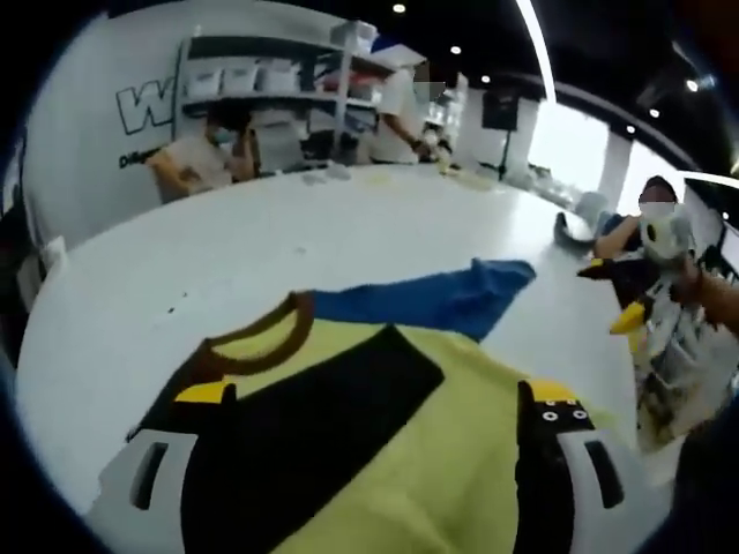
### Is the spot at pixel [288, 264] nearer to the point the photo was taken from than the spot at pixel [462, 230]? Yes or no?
Yes

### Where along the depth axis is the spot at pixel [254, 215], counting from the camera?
511 millimeters

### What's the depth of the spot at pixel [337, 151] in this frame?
2222 millimeters

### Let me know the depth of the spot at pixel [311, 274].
347 millimeters

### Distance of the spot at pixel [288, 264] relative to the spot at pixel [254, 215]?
245 millimeters

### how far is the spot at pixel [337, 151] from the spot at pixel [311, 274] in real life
2273 millimeters

